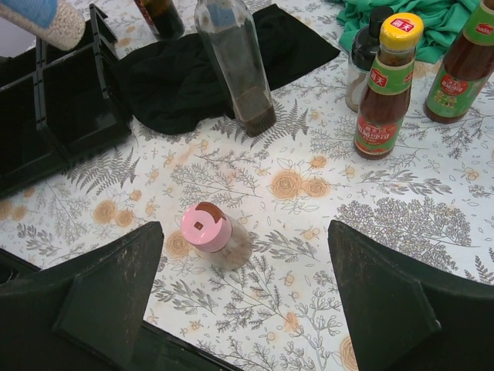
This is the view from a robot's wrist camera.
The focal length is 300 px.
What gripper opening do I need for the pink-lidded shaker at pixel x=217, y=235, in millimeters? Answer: 47 millimeters
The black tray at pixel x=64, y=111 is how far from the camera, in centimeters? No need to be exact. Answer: 54 centimeters
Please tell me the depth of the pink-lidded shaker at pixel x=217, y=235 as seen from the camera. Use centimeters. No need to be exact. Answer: 31 centimeters
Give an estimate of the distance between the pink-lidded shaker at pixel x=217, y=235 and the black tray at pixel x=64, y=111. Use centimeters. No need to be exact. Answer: 42 centimeters
